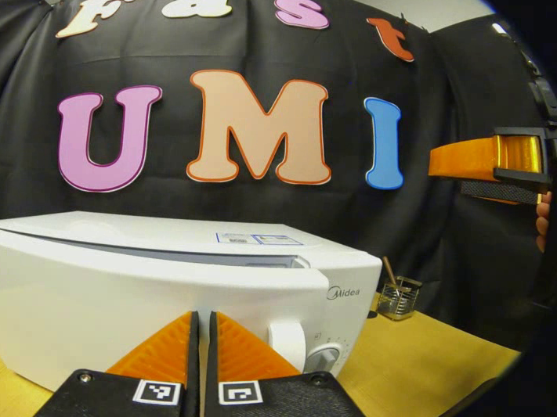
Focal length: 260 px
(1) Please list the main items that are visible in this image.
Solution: The image shows a white microwave, colorful letters on a black curtain, a glass container holding a stick, a yellow tabletop, and grippers with orange fingers.
(2) The spot at (387, 359) nearer to the lens than the spot at (266, 128)? Format: JSON
Solution: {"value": true}
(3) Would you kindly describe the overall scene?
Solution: A white microwave rests on a yellow tabletop in front of a black curtain decorated with large colorful letters. A gripper with orange fingers and square markers is in the foreground, and another orange-fingered device is held at the right. A glass container with a stick in it stands beyond the appliance.
(4) distance from camera to the microwave oven at (145, 293)? (in cm) A rough figure will do. Format: JSON
Solution: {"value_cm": 12}
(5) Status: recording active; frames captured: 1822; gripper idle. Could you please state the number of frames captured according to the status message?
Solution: 1822 frames
(6) Does the spot at (309, 174) fall at a range of less than 80 cm from the camera? Format: JSON
Solution: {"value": true}
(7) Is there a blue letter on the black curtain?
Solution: Yes, there is a blue letter on the black curtain.
